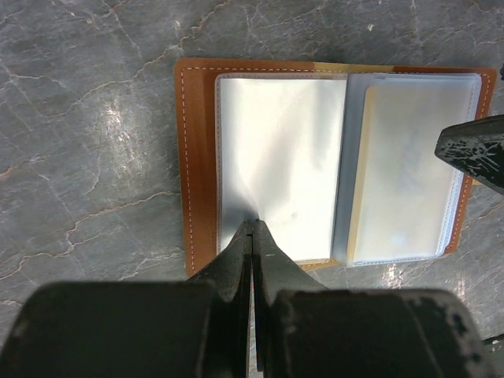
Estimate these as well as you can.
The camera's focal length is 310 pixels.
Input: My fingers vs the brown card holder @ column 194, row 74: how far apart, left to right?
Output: left 23 millimetres
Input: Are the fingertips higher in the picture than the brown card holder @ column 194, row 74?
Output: no
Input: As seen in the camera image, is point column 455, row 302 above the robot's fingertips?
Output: no
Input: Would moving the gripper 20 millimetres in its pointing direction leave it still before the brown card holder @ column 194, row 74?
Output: yes
